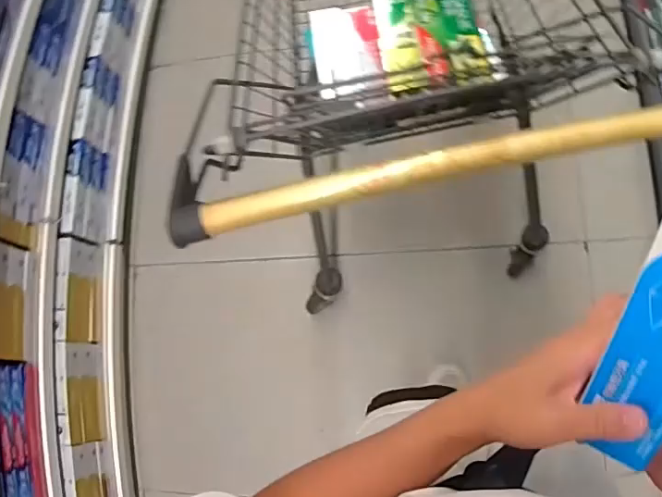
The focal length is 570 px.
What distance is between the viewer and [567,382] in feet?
0.95

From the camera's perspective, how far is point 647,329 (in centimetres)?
23.1

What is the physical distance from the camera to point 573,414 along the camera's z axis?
0.896 feet

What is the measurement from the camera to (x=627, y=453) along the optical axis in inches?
10.60

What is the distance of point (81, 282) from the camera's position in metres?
1.30

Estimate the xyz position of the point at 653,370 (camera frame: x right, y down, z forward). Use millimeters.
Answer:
(154, 61, 239)

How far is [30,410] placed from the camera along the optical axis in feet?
3.57

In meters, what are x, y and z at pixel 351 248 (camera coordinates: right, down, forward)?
(0.051, 0.000, 1.399)

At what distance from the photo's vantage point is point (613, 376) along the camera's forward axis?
25.7cm

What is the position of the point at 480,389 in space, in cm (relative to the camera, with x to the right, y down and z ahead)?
(8.8, 8.6, 32.7)

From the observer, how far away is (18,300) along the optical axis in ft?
3.56

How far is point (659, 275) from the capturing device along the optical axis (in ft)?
0.71
